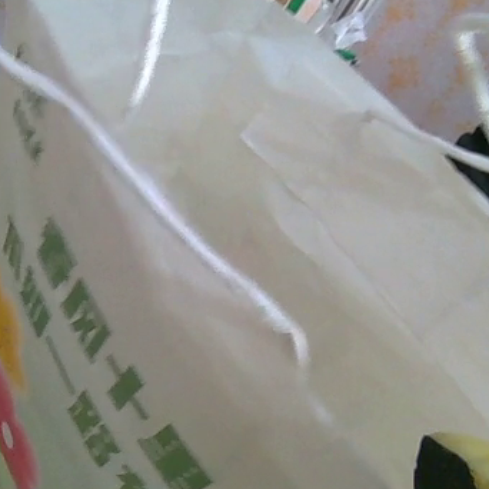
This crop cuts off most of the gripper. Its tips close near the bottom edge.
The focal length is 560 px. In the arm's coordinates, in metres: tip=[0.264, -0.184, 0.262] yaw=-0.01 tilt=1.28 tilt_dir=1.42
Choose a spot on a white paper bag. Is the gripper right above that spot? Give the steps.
White paper bag: at (166, 456)
Where the gripper would land: below the picture
Gap right in the picture ≈ 0.014 m
Gap up in the picture ≈ 0.021 m
Picture right, in the arm's axes = (cos(yaw), sin(yaw)) = (cos(-0.01), sin(-0.01)) = (1.000, -0.010)
Picture up, in the arm's axes = (-sin(yaw), cos(yaw)) = (0.010, 1.000)
Move = gap right × picture right + gap up × picture up = 0.014 × (1.000, -0.010) + 0.021 × (0.010, 1.000) = (0.014, 0.021) m
Goal = tip + move = (0.264, -0.184) + (0.014, 0.021) = (0.278, -0.163) m
Length of the move = √(0.014² + 0.021²) = 0.025 m
Lined up (within 0.02 m)? 0.025 ≥ 0.02, so no
